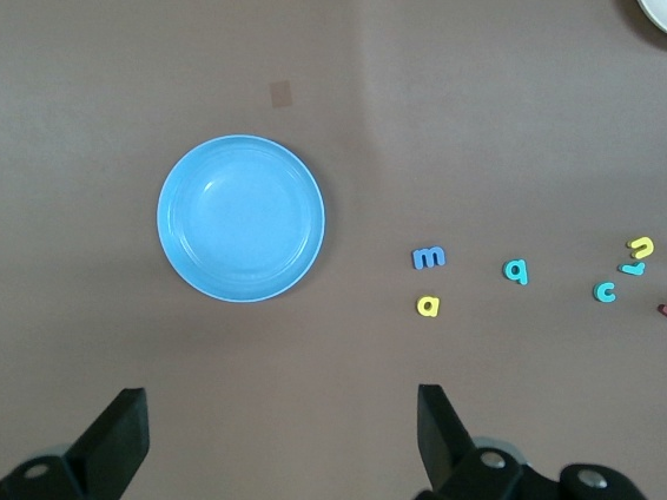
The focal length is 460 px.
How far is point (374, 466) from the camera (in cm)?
59.4
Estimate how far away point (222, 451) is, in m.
0.597
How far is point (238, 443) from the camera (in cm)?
59.5
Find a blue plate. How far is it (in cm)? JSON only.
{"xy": [240, 218], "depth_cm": 55.7}
